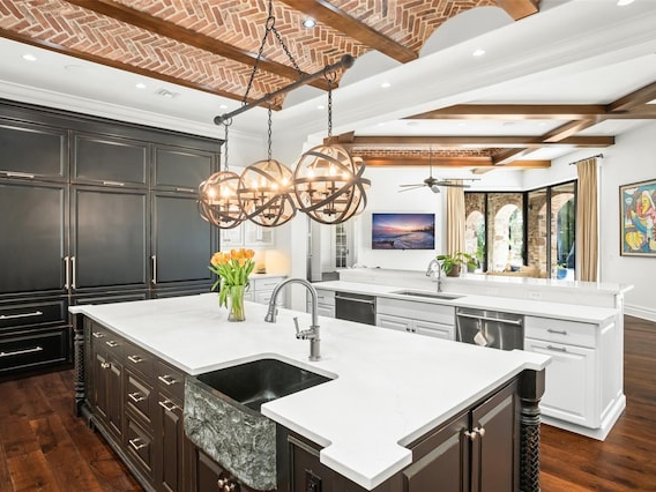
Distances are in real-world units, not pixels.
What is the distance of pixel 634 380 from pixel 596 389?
5.48 ft

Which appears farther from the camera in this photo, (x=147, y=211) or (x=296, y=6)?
(x=147, y=211)

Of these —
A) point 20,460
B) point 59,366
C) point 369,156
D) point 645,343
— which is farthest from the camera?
point 369,156

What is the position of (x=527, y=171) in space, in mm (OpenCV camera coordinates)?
(4970, -1861, 10206)

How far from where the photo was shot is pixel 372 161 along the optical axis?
8.49 metres

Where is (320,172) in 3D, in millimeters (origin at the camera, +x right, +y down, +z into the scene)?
(-39, -368, 2029)

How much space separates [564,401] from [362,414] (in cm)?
237

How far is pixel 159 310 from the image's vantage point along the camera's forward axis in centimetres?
308

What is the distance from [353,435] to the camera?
1123mm

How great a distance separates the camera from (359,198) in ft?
6.84

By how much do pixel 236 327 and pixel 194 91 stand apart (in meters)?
2.93

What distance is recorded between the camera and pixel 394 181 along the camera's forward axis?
9.62 m

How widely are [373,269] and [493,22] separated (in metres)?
3.03

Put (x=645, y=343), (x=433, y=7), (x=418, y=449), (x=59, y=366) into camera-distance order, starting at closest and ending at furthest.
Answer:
(x=418, y=449)
(x=433, y=7)
(x=59, y=366)
(x=645, y=343)

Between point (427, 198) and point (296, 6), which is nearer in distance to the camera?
point (296, 6)

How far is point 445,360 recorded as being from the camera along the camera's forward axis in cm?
181

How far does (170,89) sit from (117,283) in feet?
7.37

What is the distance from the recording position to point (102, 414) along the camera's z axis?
2.75 meters

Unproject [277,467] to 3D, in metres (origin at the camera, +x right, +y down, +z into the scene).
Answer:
(-0.16, 0.71, 1.30)

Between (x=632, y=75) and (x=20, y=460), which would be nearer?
(x=20, y=460)

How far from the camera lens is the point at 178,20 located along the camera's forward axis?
302 cm

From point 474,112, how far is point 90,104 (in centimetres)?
453

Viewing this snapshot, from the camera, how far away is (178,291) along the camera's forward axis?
5153 millimetres
